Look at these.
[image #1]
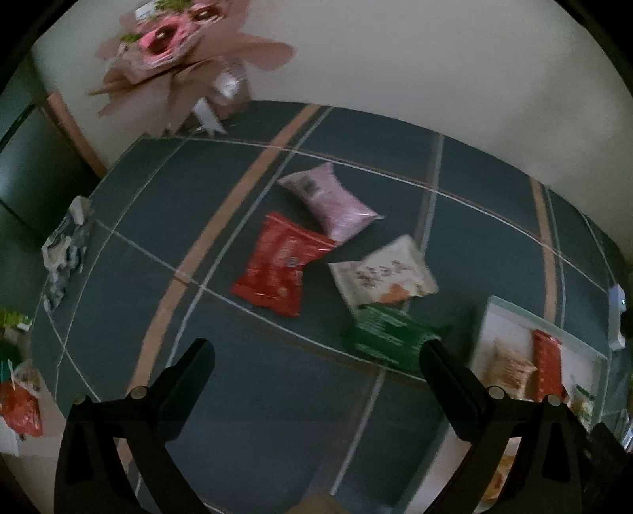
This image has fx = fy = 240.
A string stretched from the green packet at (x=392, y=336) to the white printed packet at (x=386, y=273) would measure 6.2 centimeters.
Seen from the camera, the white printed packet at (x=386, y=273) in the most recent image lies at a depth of 21.5 centimeters.
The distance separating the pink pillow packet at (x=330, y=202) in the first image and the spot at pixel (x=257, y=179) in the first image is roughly 12.2 centimeters.
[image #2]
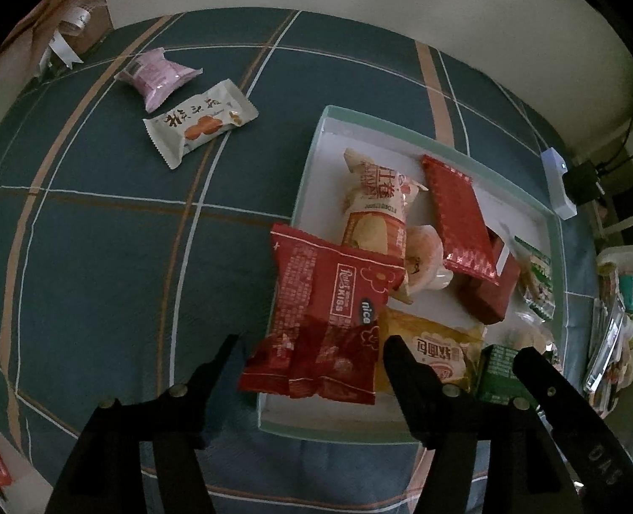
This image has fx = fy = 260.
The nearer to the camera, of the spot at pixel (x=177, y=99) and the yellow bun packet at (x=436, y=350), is the yellow bun packet at (x=436, y=350).
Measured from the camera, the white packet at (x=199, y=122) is 17.1 centimeters away.
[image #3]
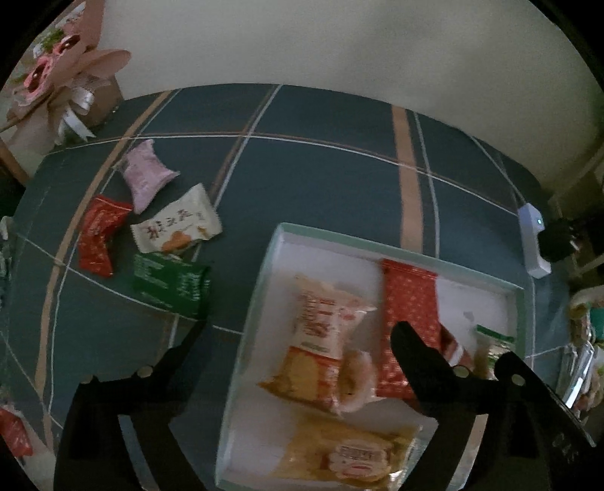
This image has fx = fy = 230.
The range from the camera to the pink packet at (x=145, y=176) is 19.7 centimeters.
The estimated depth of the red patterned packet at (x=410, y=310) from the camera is 16.9 centimeters.
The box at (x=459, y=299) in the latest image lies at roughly 19.3 centimeters from the camera.
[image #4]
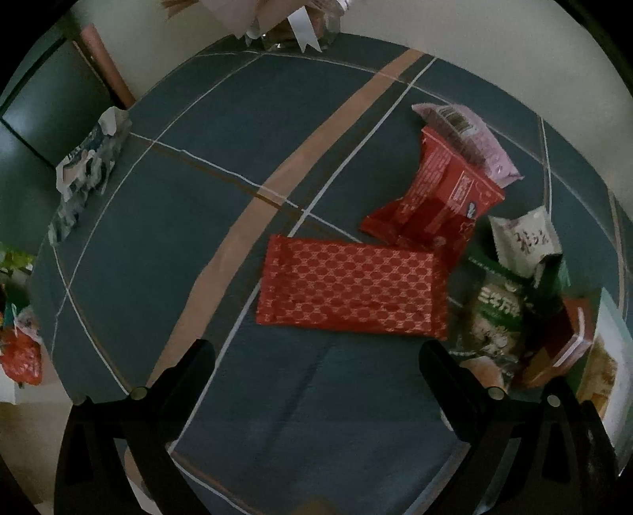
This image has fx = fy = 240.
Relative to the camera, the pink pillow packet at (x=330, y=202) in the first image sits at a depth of 23.2 centimeters.
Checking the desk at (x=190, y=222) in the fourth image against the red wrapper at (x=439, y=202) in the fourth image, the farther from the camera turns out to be the desk.
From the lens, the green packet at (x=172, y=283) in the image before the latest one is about 15.8 centimeters away.
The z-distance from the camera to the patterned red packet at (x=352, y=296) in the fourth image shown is 14.3 centimeters.
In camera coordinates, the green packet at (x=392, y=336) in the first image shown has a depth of 17.7 centimeters.
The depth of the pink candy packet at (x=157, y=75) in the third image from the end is 16.5 centimeters.
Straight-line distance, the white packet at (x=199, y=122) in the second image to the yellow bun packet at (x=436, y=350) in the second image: 22.7 centimeters.
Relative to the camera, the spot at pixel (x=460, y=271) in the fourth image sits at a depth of 14.9 centimeters.
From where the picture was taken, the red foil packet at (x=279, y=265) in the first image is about 20.3 centimeters away.
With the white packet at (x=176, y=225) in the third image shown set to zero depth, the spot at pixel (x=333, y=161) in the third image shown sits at 5.2 centimeters.
